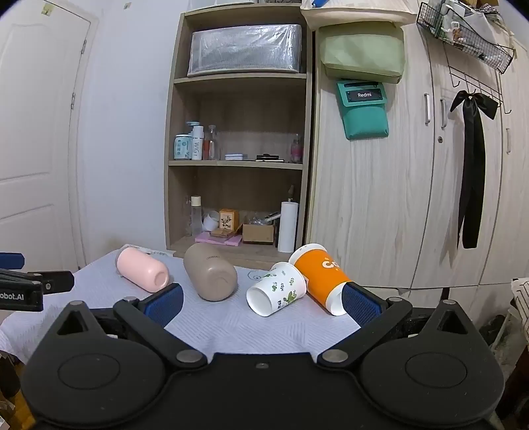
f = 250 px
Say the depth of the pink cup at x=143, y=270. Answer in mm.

394 millimeters.

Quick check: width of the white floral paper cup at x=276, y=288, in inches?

2.3 inches.

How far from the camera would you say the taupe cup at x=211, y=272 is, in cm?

38.1 centimeters.

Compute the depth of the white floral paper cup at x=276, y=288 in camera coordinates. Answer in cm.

36.6 centimeters.

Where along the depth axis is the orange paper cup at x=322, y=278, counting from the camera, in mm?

394 millimeters.

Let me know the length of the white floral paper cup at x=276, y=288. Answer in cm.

10.0 centimeters.

